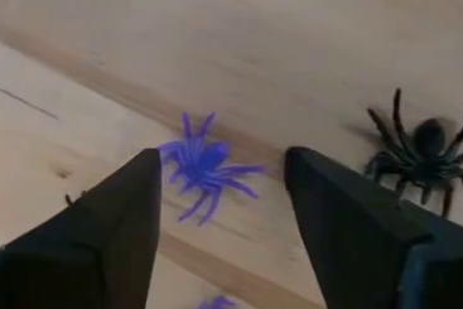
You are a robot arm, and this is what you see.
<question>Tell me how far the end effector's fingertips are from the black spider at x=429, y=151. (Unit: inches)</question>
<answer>1.8</answer>
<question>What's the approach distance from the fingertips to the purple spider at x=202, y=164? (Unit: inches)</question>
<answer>0.2</answer>
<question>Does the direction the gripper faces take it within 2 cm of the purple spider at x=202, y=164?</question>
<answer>yes</answer>
